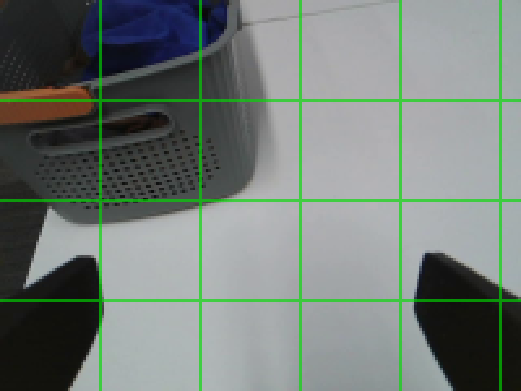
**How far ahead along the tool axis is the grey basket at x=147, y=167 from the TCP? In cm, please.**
26.0 centimetres

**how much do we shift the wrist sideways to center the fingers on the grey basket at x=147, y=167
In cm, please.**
10.2 centimetres left

